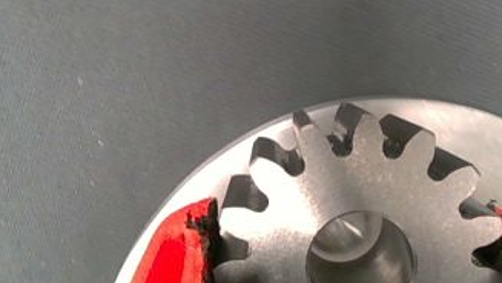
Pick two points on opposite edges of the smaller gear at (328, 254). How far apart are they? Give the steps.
True span ~ 3.8 cm
Endpoints: (226, 242), (497, 275)
Apparent span = sqrt((497 - 226)**2 + (275 - 242)**2) = 273 px
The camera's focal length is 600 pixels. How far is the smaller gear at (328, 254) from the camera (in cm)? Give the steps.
Depth = focal length * true span / apparent span = 600 * 3.8 / 273 = 8.4 cm
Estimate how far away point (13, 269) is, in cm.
13.8
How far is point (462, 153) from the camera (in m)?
0.142
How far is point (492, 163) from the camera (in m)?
0.143
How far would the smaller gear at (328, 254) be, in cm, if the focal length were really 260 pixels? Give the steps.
Depth = focal length * true span / apparent span = 260 * 3.8 / 273 = 3.6 cm
